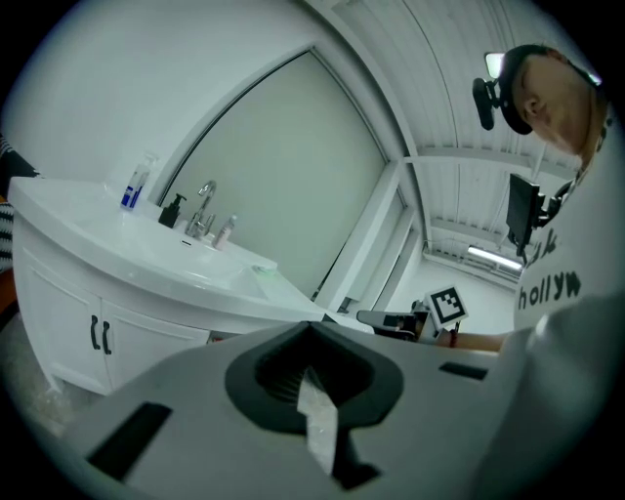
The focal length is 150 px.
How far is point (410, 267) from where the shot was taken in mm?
2750

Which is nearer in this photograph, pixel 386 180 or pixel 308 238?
pixel 308 238

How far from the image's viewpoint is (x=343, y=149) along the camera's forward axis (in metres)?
1.194

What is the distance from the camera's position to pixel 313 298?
154.9cm

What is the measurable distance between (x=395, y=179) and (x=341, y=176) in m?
0.845

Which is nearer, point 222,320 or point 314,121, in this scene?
point 222,320

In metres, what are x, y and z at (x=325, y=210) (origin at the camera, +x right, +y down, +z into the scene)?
(0.134, -0.358, 1.282)

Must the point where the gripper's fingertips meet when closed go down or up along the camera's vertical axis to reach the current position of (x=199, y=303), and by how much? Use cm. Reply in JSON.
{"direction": "down", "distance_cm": 5.8}

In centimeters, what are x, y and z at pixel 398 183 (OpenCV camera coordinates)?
(130.7, -100.1, 188.2)

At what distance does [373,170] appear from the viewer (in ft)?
5.021

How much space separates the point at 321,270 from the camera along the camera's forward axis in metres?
1.490

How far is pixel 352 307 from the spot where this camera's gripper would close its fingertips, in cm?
230.6

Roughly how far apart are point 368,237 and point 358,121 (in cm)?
124.4

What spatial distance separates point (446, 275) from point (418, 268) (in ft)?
2.435

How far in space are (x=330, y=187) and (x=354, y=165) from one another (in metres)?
0.413

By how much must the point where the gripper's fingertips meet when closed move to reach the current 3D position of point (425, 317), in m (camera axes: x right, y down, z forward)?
(0.179, 0.057, 0.083)

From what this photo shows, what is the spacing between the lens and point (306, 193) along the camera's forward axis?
1.114 m

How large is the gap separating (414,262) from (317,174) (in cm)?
298.6

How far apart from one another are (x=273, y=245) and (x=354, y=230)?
36.38 inches

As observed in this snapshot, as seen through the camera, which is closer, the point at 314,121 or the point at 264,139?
the point at 264,139

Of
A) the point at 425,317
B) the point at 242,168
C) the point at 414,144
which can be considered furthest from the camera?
the point at 414,144

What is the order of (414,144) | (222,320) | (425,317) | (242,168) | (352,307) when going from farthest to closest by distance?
(352,307)
(414,144)
(242,168)
(222,320)
(425,317)

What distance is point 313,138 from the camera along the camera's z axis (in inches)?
39.19

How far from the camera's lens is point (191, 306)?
279 mm

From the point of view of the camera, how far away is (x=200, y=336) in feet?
1.017

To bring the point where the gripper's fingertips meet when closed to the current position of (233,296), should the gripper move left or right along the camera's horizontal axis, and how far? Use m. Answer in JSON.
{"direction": "left", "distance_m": 0.183}

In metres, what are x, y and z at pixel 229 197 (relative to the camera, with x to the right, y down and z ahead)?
(-0.496, -0.322, 0.802)
